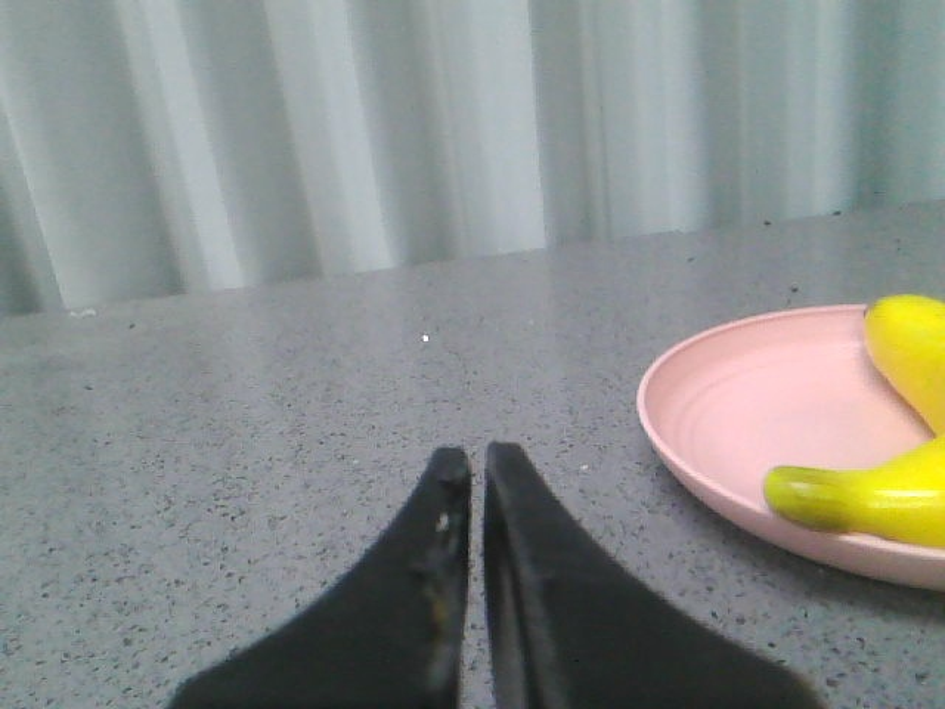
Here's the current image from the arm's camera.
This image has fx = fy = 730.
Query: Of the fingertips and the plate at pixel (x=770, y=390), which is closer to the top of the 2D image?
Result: the plate at pixel (x=770, y=390)
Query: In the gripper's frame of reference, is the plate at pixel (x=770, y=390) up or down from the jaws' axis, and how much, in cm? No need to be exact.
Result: 8 cm down
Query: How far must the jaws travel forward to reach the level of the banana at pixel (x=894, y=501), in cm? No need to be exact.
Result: approximately 8 cm
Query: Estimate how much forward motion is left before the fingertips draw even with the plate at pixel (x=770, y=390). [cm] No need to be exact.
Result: approximately 23 cm
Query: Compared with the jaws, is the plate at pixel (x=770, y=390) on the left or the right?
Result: right
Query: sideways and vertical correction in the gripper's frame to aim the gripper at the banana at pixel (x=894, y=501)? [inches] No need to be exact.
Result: 5 in right, 2 in down
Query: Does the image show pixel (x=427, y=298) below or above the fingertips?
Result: above
